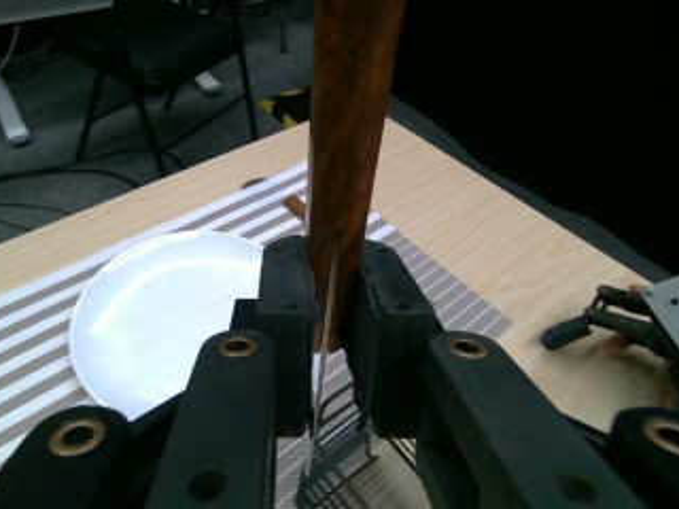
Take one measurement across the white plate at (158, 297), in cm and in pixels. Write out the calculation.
True span: about 18.4 cm
Opposite edges: (90, 393), (217, 233)
Span in the image = sqrt((217 - 90)^2 + (393 - 233)^2) = 204 px
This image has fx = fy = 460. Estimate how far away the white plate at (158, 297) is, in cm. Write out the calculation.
Distance from the camera = focal length * true span / span in the image = 460 * 18.4 / 204 = 41.5 cm
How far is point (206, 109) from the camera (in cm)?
176.3
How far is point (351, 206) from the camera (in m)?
0.082
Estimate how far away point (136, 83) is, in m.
1.147
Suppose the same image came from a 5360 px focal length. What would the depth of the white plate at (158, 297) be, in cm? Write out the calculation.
Distance from the camera = focal length * true span / span in the image = 5360 * 18.4 / 204 = 483.5 cm
